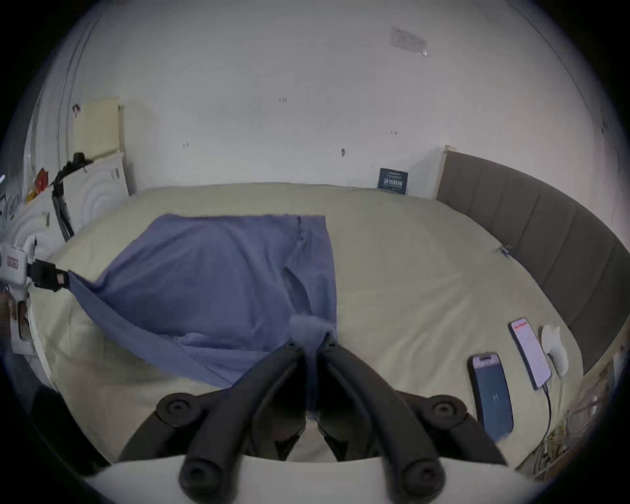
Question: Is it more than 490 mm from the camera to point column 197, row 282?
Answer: No

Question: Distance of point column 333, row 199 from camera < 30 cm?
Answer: No

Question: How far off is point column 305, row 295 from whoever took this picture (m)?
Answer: 0.280 m

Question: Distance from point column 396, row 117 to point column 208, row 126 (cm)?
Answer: 107.7 cm

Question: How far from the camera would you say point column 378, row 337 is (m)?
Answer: 0.236 m

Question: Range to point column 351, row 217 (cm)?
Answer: 56.9 cm

